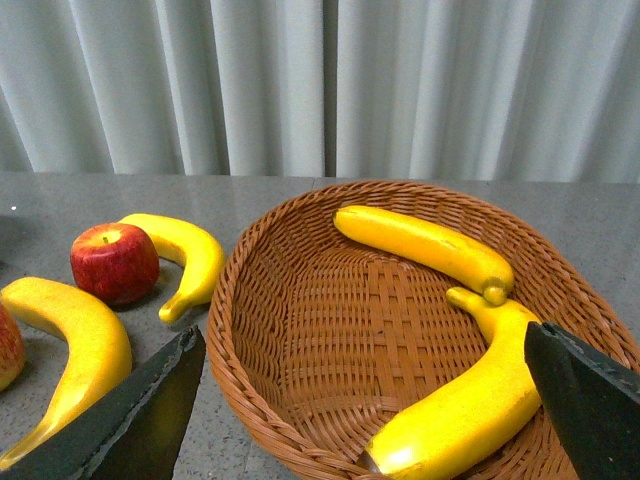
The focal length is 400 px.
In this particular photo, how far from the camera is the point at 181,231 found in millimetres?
404

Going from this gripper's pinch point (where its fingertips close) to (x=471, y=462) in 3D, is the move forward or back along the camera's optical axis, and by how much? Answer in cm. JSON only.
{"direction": "forward", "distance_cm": 10.2}

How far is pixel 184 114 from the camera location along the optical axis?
24.62 inches

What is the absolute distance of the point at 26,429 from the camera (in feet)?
0.840

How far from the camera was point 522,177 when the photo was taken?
0.664 m

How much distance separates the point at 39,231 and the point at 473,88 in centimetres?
63.3

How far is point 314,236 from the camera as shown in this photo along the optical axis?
0.412m

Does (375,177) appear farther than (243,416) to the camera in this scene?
Yes

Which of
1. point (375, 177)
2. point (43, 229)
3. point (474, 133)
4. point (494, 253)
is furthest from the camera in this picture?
point (375, 177)

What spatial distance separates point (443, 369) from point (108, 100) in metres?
0.618

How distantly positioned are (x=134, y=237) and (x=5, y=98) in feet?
1.560

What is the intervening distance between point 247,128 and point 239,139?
0.073 feet

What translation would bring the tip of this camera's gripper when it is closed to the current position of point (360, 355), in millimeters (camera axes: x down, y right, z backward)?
(60, 22, -196)

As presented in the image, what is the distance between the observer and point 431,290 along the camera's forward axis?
0.360 metres

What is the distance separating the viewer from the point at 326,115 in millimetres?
630

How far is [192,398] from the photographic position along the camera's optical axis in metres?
0.093

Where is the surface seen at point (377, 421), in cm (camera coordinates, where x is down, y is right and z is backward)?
(11.1, 3.6, -24.9)

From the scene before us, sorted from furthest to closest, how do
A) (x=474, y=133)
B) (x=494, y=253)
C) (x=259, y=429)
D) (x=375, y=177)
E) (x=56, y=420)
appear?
(x=375, y=177) > (x=474, y=133) > (x=494, y=253) > (x=56, y=420) > (x=259, y=429)

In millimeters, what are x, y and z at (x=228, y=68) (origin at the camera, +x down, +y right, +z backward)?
(-263, -137, -590)

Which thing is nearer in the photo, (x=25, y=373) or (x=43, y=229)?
(x=25, y=373)

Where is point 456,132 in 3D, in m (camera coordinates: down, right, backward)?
(-0.181, 0.219, -0.638)

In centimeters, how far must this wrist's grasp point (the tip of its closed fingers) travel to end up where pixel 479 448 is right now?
15.2

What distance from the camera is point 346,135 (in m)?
0.626

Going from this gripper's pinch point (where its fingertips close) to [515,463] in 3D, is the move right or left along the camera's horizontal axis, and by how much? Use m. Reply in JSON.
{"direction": "right", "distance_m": 0.097}

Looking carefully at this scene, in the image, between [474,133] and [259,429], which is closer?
[259,429]

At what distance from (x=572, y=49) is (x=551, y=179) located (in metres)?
0.195

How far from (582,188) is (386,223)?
41.1 centimetres
